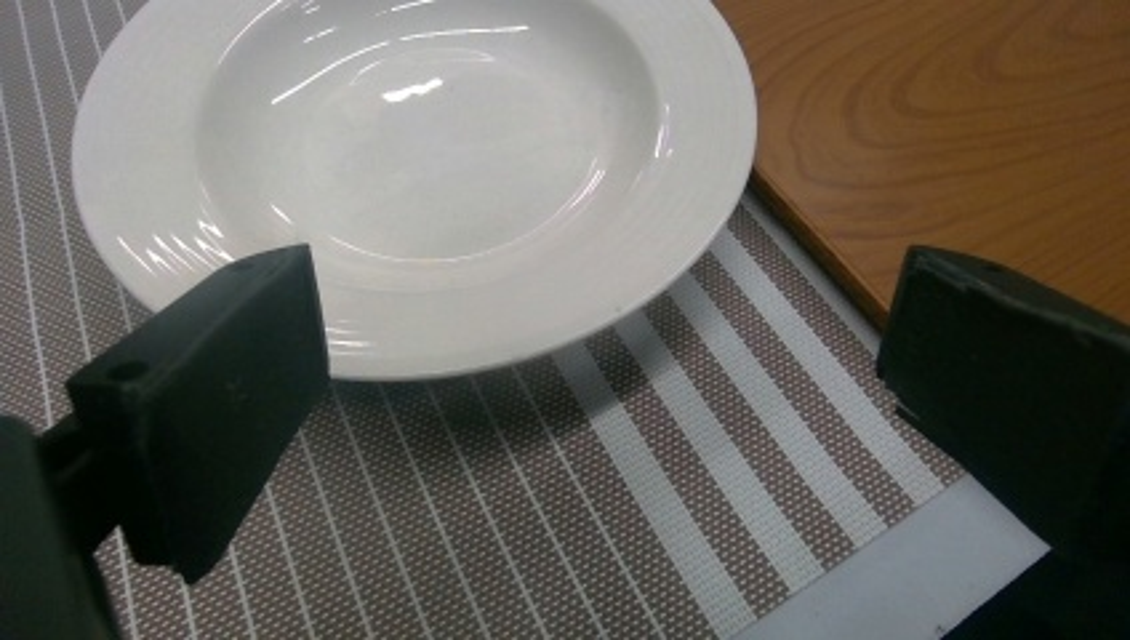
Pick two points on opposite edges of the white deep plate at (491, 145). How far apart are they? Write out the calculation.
True span ≈ 19.5 cm
Opposite edges: (75, 189), (742, 189)
Span in pixels = 742 − 75 = 667 px
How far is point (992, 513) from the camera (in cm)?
16.1
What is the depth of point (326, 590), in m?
0.147
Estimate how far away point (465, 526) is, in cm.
15.5
